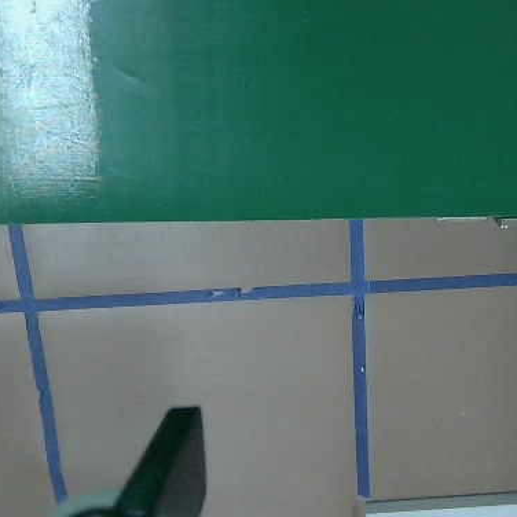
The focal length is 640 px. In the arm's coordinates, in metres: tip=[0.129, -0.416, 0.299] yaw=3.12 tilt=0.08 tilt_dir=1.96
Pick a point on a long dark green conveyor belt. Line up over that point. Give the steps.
Long dark green conveyor belt: pixel (195, 91)
Spot straight below the gripper: (354, 211)
Gap right in the picture ≈ -0.092 m
Gap up in the picture ≈ 0.075 m
Picture right, in the arm's axes = (cos(yaw), sin(yaw)) = (cos(3.12), sin(3.12)) = (-1.000, 0.022)
Picture up, in the arm's axes = (-sin(yaw), cos(yaw)) = (-0.022, -1.000)
Move = gap right * picture right + gap up * picture up = -0.092 * (-1.000, 0.022) + 0.075 * (-0.022, -1.000) = (0.090, -0.077) m
Goal = tip + move = (0.129, -0.416) + (0.090, -0.077) = (0.219, -0.493) m
Length of the move = sqrt(0.090^2 + (-0.077)^2) = 0.118 m
Lined up before moving (within 0.02 m)? 0.118 >= 0.02, so no
